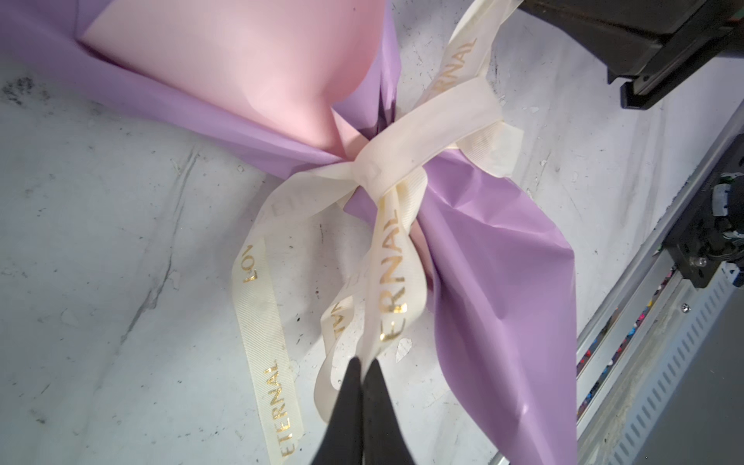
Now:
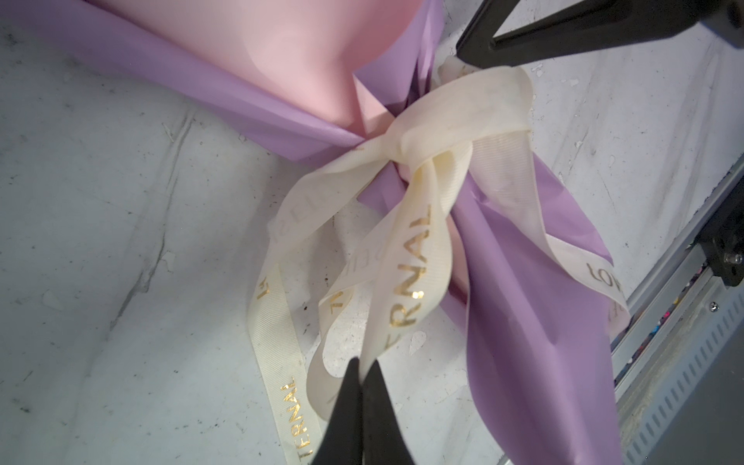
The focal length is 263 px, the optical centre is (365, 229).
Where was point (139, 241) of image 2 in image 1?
[148, 263]
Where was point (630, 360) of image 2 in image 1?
[610, 362]
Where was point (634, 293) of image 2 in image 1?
[608, 297]
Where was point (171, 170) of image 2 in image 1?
[178, 199]
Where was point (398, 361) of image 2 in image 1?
[387, 367]
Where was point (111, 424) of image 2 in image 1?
[118, 433]
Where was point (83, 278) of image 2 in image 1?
[98, 297]
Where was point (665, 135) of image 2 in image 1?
[623, 152]
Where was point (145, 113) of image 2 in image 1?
[156, 151]
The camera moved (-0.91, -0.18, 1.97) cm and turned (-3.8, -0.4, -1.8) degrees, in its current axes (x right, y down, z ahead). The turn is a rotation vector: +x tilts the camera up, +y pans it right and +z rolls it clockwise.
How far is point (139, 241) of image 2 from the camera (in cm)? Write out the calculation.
Same point in image 1: (148, 263)
Lens distortion: small
Corrected for the turn = (148, 263) rotated by (3.8, 0.4, 1.8) degrees = (152, 239)
Parallax in x = 152 − 139 = 13 px
Pixels from centre = 152 − 365 = -213 px
Depth = (focal length × move right − pixels from centre × move ahead) ÷ parallax = (263 × (-0.91) − (-213) × 1.97) ÷ 13 = (-239.33 − (-419.61)) ÷ 13 = 180.28 ÷ 13 = 13.9 cm
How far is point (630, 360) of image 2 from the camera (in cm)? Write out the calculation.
Same point in image 1: (610, 362)
Lens distortion: small
Corrected for the turn = (610, 362) rotated by (3.8, 0.4, 1.8) degrees = (602, 349)
Parallax in x = 602 − 630 = -28 px
Pixels from centre = 602 − 365 = 237 px
Depth = (focal length × move right − pixels from centre × move ahead) ÷ parallax = (263 × (-0.91) − 237 × 1.97) ÷ (-28) = (-239.33 − 466.89) ÷ (-28) = -706.22 ÷ (-28) = 25.2 cm
